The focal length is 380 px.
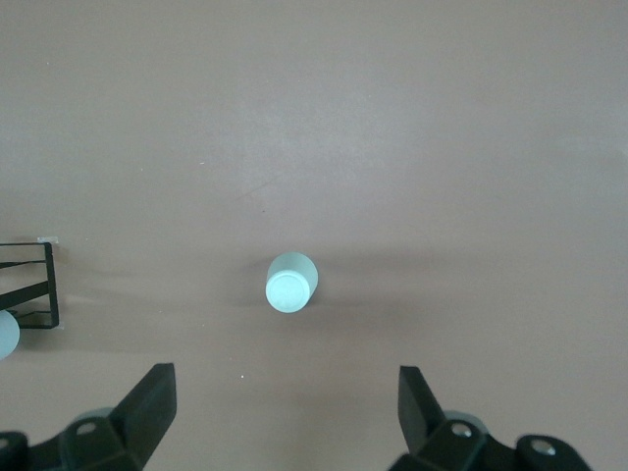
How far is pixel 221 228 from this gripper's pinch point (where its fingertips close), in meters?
0.419

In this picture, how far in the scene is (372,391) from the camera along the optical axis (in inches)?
22.92

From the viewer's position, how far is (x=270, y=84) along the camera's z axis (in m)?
0.529

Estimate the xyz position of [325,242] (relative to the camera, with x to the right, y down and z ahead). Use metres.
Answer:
(0.013, 0.009, 0.556)

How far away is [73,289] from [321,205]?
39.7 cm

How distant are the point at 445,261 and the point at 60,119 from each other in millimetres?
594

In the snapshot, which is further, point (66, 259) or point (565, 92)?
point (66, 259)

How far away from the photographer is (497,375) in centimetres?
57.5

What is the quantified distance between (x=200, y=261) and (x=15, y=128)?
12.88 inches

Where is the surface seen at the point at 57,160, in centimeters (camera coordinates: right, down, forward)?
(-37.7, -11.2, 54.8)

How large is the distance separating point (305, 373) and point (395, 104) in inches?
16.44

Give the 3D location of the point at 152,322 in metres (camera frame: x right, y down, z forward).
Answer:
(-0.250, 0.130, 0.576)

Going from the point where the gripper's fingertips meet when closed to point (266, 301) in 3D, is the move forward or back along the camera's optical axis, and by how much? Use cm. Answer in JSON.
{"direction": "forward", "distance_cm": 40.5}

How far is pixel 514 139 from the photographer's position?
532 mm

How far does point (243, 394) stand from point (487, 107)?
21.88 inches

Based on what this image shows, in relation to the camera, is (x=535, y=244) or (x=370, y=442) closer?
(x=535, y=244)

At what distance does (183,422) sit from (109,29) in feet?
1.938

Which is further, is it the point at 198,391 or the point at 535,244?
the point at 198,391

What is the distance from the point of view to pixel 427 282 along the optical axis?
56.0cm

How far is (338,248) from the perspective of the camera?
0.557m

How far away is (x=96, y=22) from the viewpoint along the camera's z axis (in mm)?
523

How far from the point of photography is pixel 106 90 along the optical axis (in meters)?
0.534

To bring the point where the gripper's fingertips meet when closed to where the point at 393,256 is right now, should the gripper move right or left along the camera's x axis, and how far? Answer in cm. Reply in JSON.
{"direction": "right", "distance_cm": 12.4}

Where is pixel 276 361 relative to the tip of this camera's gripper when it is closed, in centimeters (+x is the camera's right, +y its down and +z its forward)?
(-5.1, 13.1, 41.6)

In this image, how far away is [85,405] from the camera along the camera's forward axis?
0.594 m
